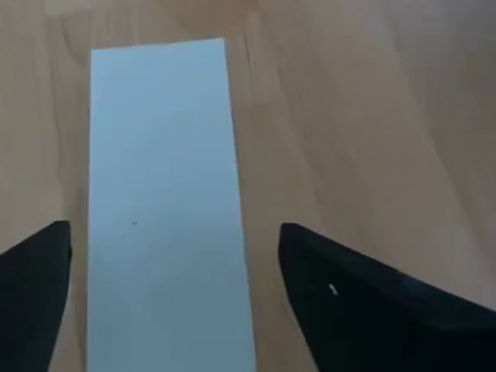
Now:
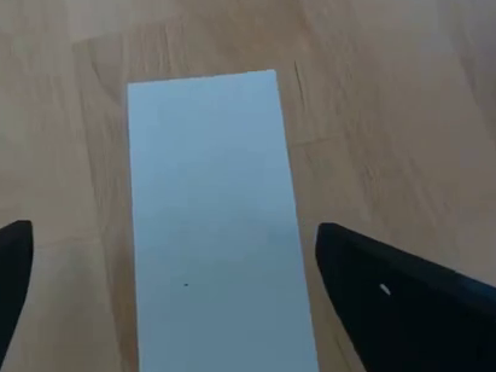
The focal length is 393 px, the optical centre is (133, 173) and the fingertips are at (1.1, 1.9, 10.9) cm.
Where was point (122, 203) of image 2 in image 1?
[82, 157]
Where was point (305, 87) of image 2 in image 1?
[252, 54]
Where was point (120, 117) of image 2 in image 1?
[83, 77]
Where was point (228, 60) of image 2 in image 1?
[183, 29]
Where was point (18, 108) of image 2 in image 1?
out of view
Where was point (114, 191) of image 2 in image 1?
[74, 146]
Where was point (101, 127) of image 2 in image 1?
[67, 87]
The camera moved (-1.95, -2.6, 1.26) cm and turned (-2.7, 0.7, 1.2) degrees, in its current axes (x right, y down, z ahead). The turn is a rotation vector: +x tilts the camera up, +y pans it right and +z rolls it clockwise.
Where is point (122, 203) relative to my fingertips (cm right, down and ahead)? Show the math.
Same point in image 1: (82, 157)
Lens distortion: small
With the camera's turn undone = (82, 157) rotated by (2.7, -0.7, -1.2) degrees = (76, 139)
Disparity in y = 139 - 203 = -64 px
Pixels from centre = 139 - 173 = -34 px
Depth = (focal length * move down - pixels from centre * move ahead) / disparity = (393 * (-2.6) - (-34) * 1.26) / (-64) = (-1021.8 - (-42.84)) / (-64) = -978.96 / (-64) = 15.3 cm
Right of the camera = (x - centre x) * depth / focal length = (122 - 133) * 15.3 / 393 = -0.4 cm
Down from the camera = (y - centre y) * depth / focal length = (203 - 173) * 15.3 / 393 = 1.2 cm
From the fingertips = (right, down, depth) - fingertips = (-0.4, 1.2, 15.3) - (1.1, 1.9, 10.9) = (-1.5, -0.7, 4.4) cm
Between the fingers? no
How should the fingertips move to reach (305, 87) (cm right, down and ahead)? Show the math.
Same point in image 1: (252, 54)
Lens distortion: small
With the camera's turn undone = (252, 54) rotated by (2.7, -0.7, -1.2) degrees = (246, 31)
Disparity in x = 246 - 305 = -59 px
Pixels from centre = 246 - 133 = 113 px
Depth = (focal length * move right - pixels from centre * move ahead) / disparity = (393 * (-1.95) - 113 * 1.26) / (-59) = (-766.35 - 142.38) / (-59) = -908.73 / (-59) = 15.4 cm
Right of the camera = (x - centre x) * depth / focal length = (305 - 133) * 15.4 / 393 = 6.7 cm
Down from the camera = (y - centre y) * depth / focal length = (87 - 173) * 15.4 / 393 = -3.4 cm
From the fingertips = (right, down, depth) - fingertips = (6.7, -3.4, 15.4) - (1.1, 1.9, 10.9) = (5.6, -5.3, 4.5) cm
Between the fingers? no
